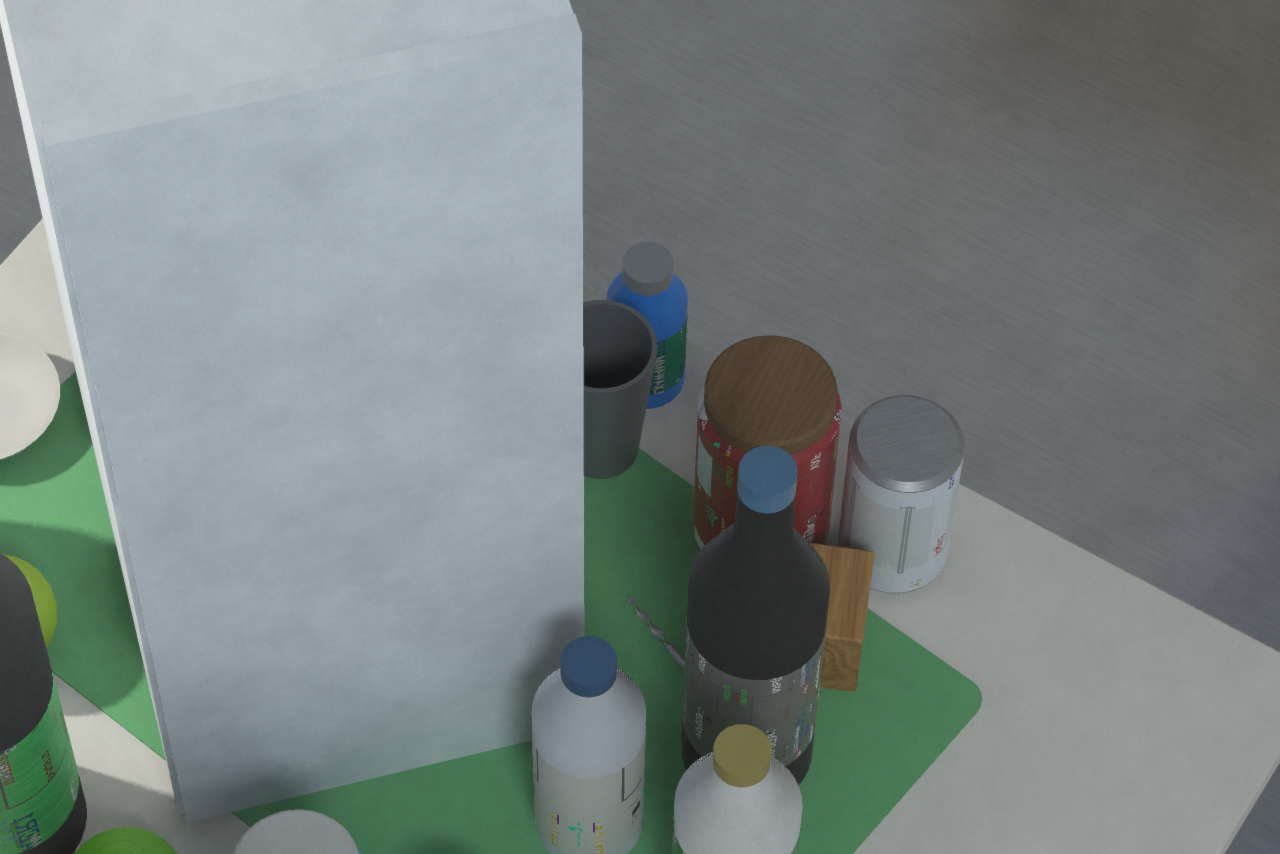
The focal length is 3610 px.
Quick one: depth of the point at (x=472, y=53) in centimeters?
Approx. 156 cm.

I'm trying to tell which is farther from the camera, the point at (x=978, y=171) or the jar at (x=766, y=411).
The point at (x=978, y=171).

In this image, is the point at (x=967, y=481) over 200 cm away from the camera? Write 1 for yes and 0 for no.
1

Depth to the bottle at (x=588, y=753), please. Measure in centimeters.
Approx. 194 cm.

So is the can at (x=902, y=489) further from the camera than 300 cm, would you say? Write 1 for yes and 0 for no.
0

Camera distance of the point at (x=1051, y=190) in centimeters?
Approx. 348 cm.

What is the depth value of the point at (x=39, y=831) in centimeters?
Approx. 200 cm.

Give me the range from the camera to the point at (x=857, y=575). Measure in centimeters.
Approx. 208 cm.

